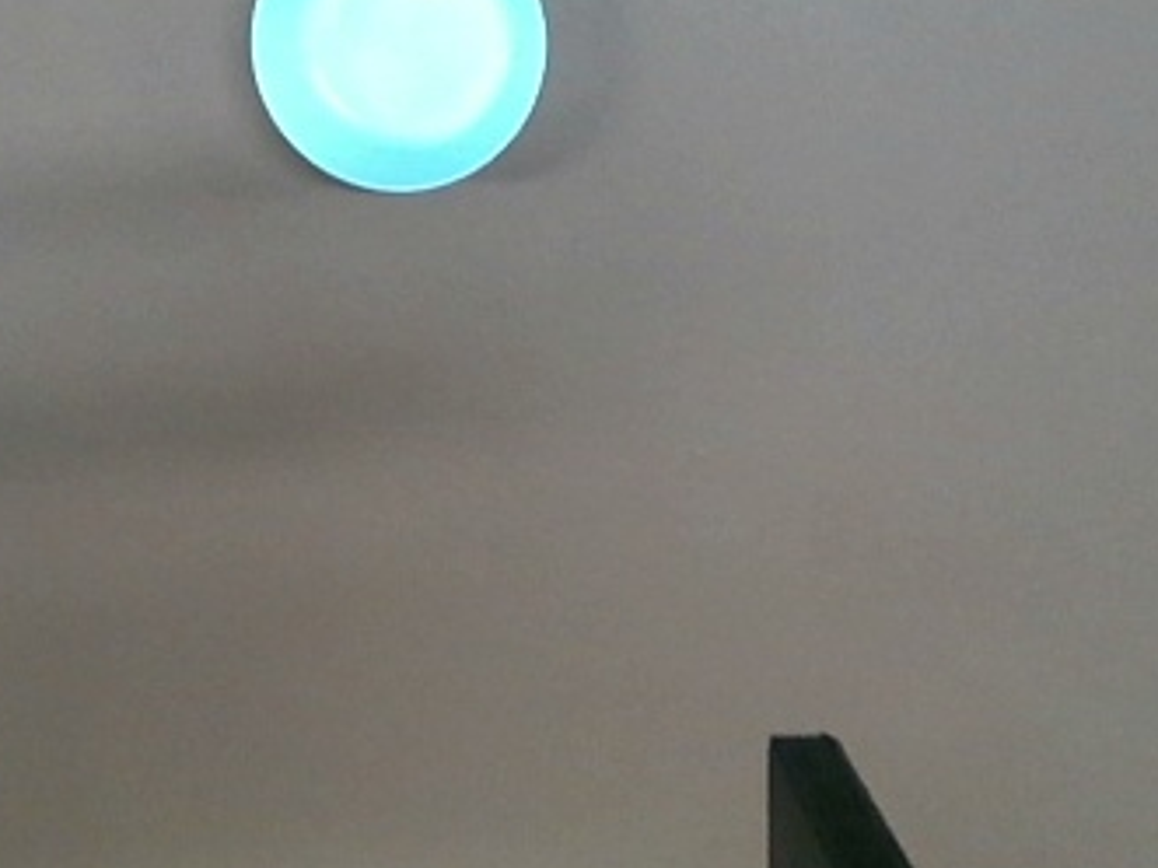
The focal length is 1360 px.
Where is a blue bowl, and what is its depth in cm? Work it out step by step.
Position in the image: (400, 40)
Opposite edges: (250, 45), (547, 45)
Span in pixels = 547 - 250 = 297 px
True span ≈ 12.7 cm
Distance from the camera = focal length * true span / span in pixels = 1360 * 12.7 / 297 = 58.2 cm
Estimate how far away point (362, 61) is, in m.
0.594
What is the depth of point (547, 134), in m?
0.598
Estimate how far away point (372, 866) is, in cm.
68.4
